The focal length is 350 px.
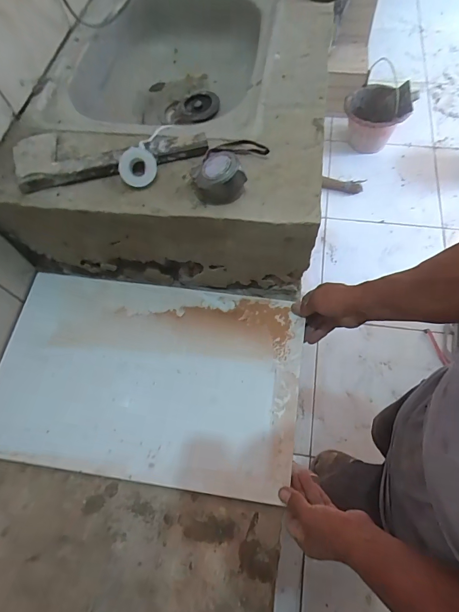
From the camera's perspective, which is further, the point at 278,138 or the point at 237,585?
the point at 278,138

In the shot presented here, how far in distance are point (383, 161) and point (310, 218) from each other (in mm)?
1486

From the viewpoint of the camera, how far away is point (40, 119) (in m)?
0.615

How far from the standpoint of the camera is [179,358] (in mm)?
568

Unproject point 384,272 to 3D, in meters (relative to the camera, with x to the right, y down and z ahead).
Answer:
(0.665, -0.141, 1.466)

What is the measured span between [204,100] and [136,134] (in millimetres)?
314

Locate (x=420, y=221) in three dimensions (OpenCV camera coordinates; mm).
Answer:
(854, -375, 1535)

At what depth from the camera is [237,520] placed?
18.82 inches

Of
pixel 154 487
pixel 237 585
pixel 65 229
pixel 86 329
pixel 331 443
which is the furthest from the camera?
pixel 331 443

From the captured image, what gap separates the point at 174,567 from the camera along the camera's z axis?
0.461 meters

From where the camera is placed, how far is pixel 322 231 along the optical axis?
60.80 inches

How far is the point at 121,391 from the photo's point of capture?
56.2 centimetres

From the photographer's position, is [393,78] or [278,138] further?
[393,78]

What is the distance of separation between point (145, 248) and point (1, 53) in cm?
37.5

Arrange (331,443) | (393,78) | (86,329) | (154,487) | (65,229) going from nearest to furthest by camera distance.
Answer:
(154,487)
(65,229)
(86,329)
(331,443)
(393,78)

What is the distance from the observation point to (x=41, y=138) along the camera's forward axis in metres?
0.584

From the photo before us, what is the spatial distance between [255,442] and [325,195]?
1.385m

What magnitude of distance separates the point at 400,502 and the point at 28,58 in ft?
2.919

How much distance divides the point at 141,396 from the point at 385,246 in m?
1.328

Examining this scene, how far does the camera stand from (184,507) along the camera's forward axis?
488 millimetres

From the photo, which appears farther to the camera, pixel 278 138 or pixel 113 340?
pixel 113 340

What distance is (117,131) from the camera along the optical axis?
0.582 metres

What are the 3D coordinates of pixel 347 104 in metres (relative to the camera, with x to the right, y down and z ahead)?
(0.569, -0.966, 1.684)
